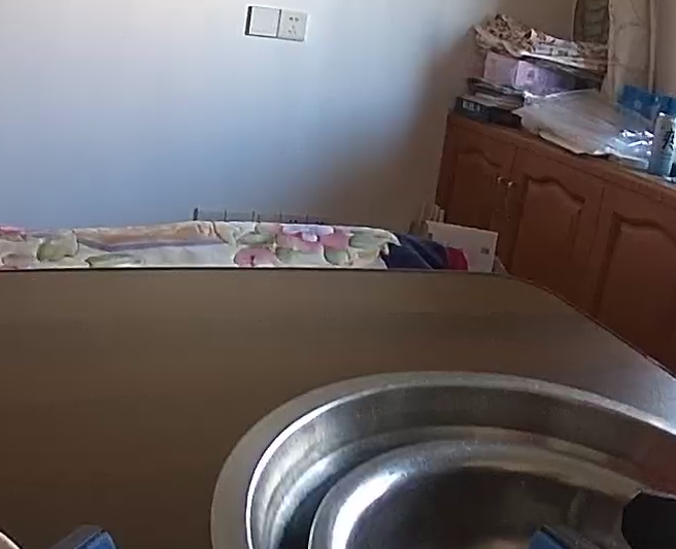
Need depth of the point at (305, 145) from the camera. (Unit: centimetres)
Estimated at 220.4 centimetres.
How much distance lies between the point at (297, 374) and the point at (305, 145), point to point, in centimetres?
I'd say 189.1 centimetres.
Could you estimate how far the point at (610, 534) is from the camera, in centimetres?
Roughly 20.3 centimetres.
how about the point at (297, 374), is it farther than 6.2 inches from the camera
Yep
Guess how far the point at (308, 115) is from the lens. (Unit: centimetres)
About 217.8 centimetres.
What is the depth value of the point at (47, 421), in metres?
Approximately 0.287 metres.
